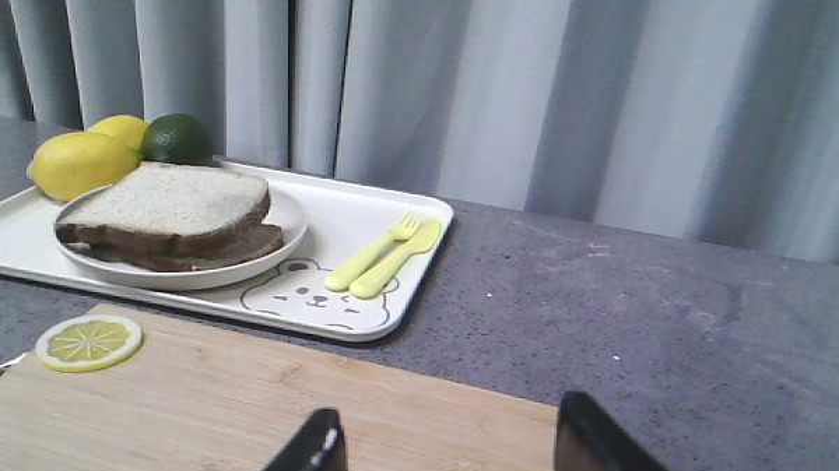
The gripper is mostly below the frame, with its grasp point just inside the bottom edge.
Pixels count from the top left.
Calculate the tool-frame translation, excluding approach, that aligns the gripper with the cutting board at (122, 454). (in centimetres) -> You'd move 17.1 cm to the left and 14.9 cm down.
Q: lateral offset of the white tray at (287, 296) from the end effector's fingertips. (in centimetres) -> My estimate is 12.7 cm to the left.
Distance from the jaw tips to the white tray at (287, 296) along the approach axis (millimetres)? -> 395 mm along the approach axis.
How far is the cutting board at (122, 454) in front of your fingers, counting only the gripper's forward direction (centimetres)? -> Estimated 20.4 cm.
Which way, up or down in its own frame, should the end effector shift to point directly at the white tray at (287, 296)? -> To aim directly at the white tray at (287, 296), the end effector must shift, in its own frame, down.
